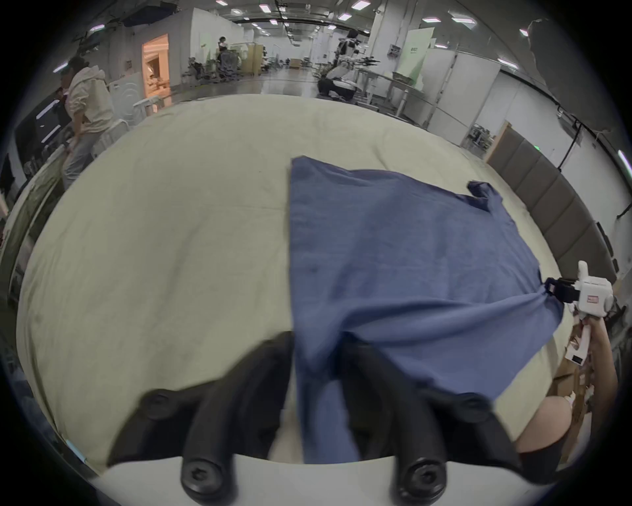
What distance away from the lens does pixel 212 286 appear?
0.464 feet

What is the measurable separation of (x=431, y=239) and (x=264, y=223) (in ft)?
0.687

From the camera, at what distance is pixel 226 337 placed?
0.121m

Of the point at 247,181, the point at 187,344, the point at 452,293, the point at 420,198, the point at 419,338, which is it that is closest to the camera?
the point at 187,344

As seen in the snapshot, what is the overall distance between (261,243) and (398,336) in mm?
152

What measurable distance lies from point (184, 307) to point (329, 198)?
0.193 metres

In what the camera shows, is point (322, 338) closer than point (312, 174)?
Yes

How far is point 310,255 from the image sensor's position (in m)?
0.167

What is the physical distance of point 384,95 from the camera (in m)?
3.514

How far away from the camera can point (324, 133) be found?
360 mm

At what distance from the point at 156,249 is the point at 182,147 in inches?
10.13

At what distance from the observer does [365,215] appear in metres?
0.210

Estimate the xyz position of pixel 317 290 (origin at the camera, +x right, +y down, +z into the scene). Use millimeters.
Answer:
(1, 30, 151)

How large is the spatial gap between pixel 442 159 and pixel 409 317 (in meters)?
0.573

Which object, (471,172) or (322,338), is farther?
(471,172)

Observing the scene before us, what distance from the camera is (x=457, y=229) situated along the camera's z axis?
0.815ft

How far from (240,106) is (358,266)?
2.046 feet

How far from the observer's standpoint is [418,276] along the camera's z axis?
0.179m

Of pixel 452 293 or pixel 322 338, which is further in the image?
pixel 452 293

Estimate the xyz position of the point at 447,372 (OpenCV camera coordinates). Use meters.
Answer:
(0.130, 0.117, 0.130)

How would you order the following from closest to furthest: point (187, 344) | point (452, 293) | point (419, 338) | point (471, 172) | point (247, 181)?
1. point (187, 344)
2. point (419, 338)
3. point (452, 293)
4. point (247, 181)
5. point (471, 172)

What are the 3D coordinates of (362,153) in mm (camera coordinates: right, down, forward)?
(92, -197, 328)

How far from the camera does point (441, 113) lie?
6.701 feet
